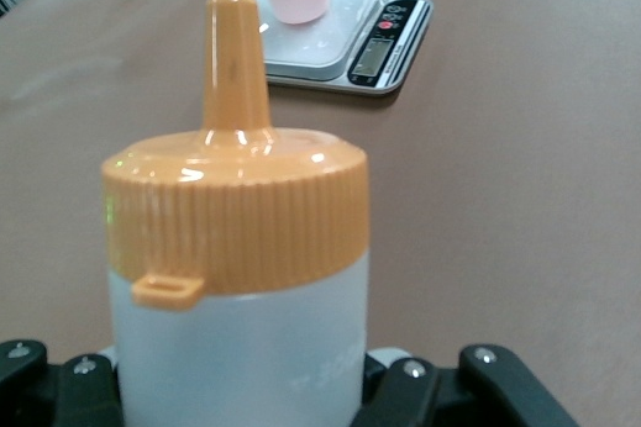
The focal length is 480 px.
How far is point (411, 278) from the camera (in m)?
0.31
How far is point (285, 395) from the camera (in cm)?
8.4
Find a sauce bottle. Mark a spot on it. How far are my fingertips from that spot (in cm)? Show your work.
Where the fingertips would meet: at (266, 320), depth ≈ 16.4 cm
Sauce bottle: at (235, 279), depth ≈ 7.7 cm
Ahead = object depth - fingertip depth = 7.7 - 16.4 = -8.7 cm
Right of the fingertips ≈ 0.1 cm
Down from the fingertips ≈ -3.8 cm
Straight-line distance = √(ahead² + right² + down²) = √((-8.7)² + 0.1² + (-3.8)²) = 9.5 cm
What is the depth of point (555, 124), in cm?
36.7
